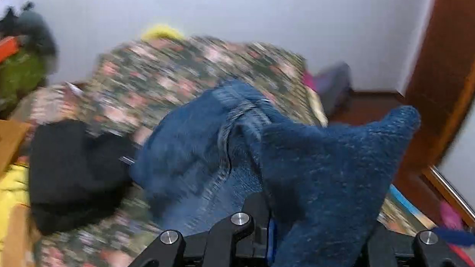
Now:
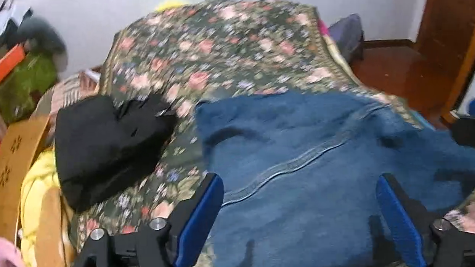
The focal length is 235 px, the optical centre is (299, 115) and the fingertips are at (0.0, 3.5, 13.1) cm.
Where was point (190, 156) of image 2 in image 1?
[149, 212]
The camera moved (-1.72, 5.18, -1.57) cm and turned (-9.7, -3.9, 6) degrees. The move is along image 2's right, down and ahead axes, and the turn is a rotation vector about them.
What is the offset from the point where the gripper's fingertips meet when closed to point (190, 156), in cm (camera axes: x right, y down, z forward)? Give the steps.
In image 1: (149, 212)
Lens distortion: too large to triangulate
Estimated depth ≈ 33.0 cm
Right of the camera ≈ -16.8 cm
Down from the camera ≈ 6.3 cm
From the fingertips = (right, down, depth) - fingertips = (-16.8, 6.3, 33.0) - (0.0, 3.5, 13.1) = (-16.8, 2.8, 19.9) cm
Between the fingers? no
